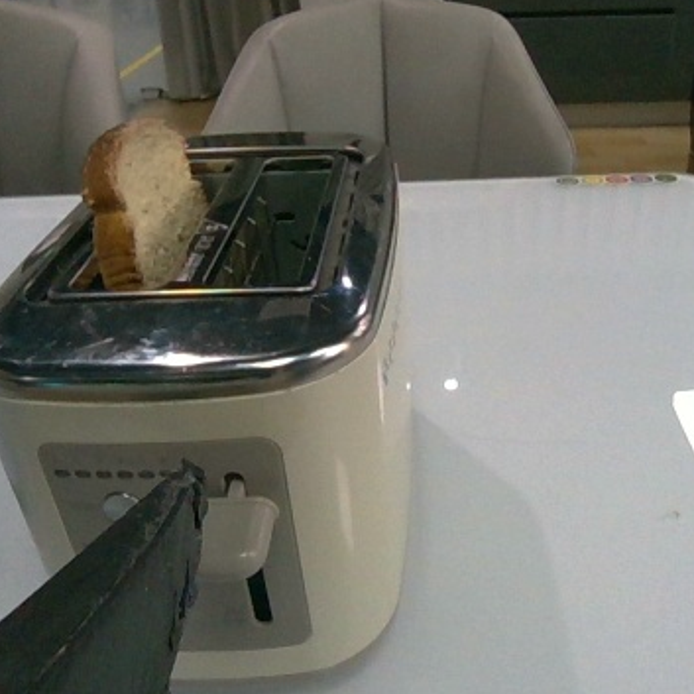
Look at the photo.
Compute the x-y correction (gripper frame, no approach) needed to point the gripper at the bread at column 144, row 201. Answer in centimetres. It's 13.5 cm left and 6.6 cm down.
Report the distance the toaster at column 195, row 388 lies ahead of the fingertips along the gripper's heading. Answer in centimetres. Approx. 12.8 cm.
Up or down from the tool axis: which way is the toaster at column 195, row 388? It's down in the gripper's frame.
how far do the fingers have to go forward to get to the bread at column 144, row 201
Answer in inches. The bread at column 144, row 201 is 9.6 in ahead.
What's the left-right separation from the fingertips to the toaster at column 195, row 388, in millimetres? It's 84 mm left.
